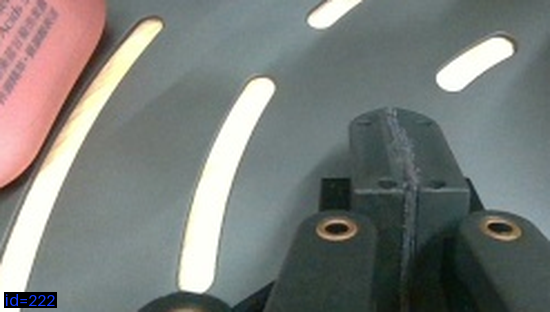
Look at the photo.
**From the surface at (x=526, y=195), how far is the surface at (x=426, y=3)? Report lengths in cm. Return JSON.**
{"result_cm": 6}

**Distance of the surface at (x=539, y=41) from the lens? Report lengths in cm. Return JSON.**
{"result_cm": 12}

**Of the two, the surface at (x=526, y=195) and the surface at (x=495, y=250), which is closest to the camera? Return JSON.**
{"result": "surface at (x=495, y=250)"}

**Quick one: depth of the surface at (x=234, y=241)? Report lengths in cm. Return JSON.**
{"result_cm": 11}

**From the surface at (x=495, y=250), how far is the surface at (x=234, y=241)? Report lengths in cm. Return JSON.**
{"result_cm": 6}

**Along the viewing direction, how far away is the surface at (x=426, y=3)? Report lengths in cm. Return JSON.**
{"result_cm": 13}

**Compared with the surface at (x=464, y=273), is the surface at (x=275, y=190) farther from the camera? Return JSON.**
{"result": true}

